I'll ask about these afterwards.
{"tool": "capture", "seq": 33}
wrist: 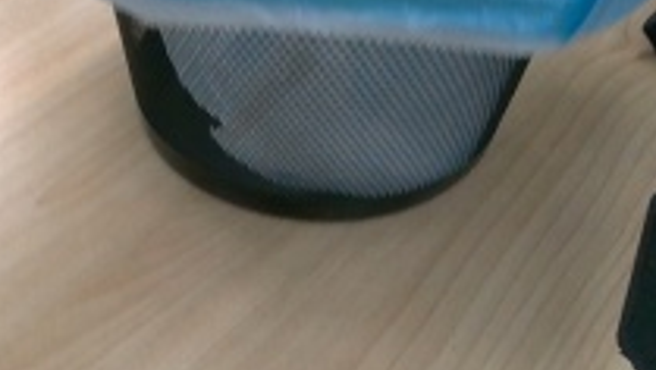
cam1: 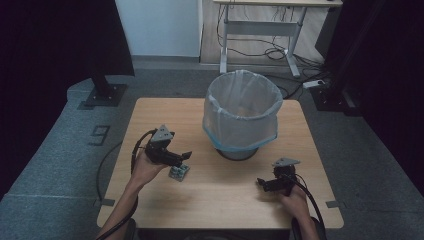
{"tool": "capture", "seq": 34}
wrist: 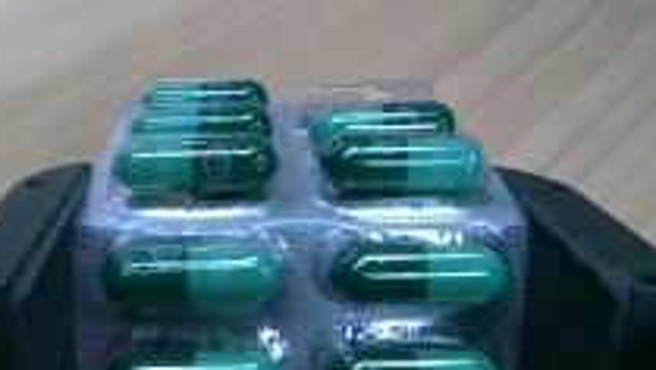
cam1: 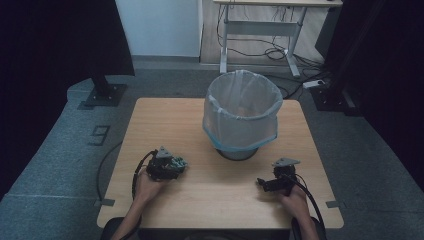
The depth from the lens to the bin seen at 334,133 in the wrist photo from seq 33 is 27 centimetres.
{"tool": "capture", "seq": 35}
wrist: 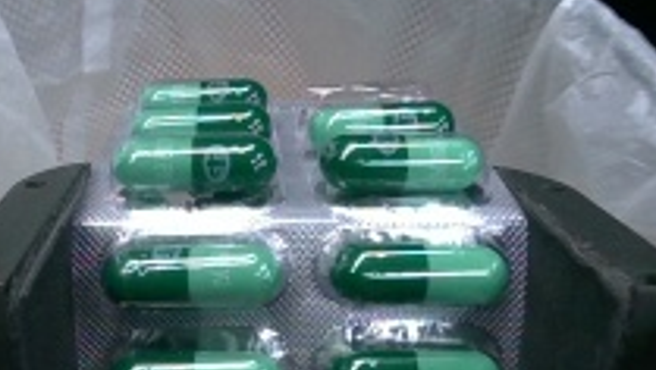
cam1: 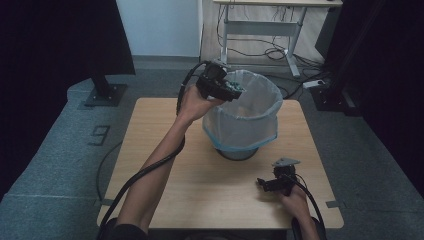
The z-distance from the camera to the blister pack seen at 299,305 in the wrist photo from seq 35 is 9 centimetres.
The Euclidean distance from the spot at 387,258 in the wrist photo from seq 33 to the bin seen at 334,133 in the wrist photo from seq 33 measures 6 centimetres.
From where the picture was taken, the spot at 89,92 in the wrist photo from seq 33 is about 36 centimetres away.
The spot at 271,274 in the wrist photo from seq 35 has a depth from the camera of 9 centimetres.
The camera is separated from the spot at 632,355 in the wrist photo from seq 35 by 8 centimetres.
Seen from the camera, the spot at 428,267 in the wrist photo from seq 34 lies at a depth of 8 centimetres.
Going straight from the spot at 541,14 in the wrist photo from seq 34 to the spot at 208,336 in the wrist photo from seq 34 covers 13 centimetres.
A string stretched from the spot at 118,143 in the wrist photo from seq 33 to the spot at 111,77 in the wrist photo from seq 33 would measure 5 centimetres.
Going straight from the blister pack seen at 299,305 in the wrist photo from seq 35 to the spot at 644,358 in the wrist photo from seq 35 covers 4 centimetres.
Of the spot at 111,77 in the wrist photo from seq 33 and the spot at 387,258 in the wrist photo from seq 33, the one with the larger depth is the spot at 111,77 in the wrist photo from seq 33.
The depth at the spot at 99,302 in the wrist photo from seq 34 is 8 centimetres.
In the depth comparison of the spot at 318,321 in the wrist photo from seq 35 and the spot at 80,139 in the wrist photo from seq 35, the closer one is the spot at 318,321 in the wrist photo from seq 35.
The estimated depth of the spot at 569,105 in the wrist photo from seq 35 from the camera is 21 centimetres.
